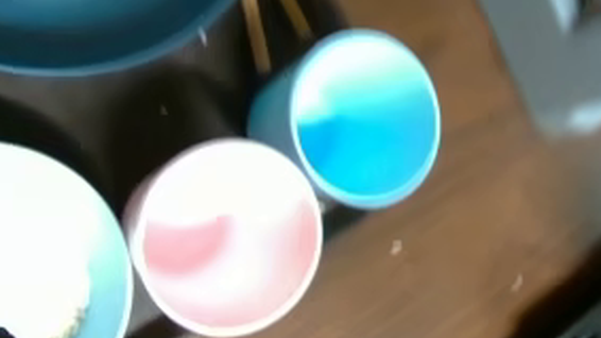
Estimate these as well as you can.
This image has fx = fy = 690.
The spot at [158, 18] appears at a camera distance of 33 cm.
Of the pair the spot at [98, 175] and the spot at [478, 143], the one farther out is the spot at [478, 143].
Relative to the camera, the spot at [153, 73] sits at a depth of 35 cm.
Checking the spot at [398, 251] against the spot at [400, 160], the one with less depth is the spot at [400, 160].
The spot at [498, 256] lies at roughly 45 cm from the camera.
